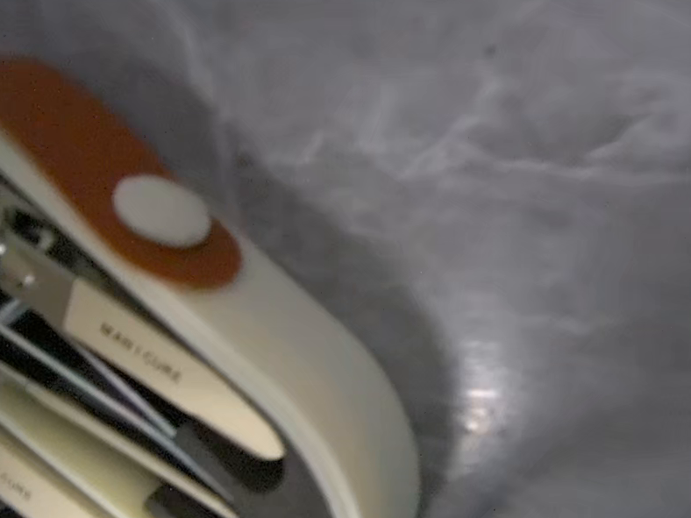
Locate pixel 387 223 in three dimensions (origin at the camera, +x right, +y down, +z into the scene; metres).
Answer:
(0.006, -0.004, 0.082)

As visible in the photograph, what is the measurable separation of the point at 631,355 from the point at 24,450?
97 mm

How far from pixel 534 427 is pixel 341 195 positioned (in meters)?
0.04

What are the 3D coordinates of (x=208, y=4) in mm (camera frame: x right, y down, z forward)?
(-17, -31, 88)

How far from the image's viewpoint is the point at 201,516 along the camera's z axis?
0.299ft

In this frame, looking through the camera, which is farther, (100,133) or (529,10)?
(100,133)

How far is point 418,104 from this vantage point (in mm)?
77

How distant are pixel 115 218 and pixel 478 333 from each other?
1.93 inches

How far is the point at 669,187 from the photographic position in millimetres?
65

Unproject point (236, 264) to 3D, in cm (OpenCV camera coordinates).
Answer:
(-1.4, 0.1, 8.4)

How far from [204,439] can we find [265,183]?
36 millimetres

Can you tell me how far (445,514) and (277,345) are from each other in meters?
0.04

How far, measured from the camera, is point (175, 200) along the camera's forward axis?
85 millimetres

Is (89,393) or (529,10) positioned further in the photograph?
(89,393)

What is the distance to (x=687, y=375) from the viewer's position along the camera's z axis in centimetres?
6.8

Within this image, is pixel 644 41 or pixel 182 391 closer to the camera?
pixel 644 41

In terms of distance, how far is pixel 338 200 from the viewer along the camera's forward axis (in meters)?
0.09

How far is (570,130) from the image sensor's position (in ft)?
0.23

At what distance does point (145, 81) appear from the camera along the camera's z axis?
0.314 feet

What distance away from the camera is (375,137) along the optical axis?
3.16 inches

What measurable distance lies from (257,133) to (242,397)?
0.113ft
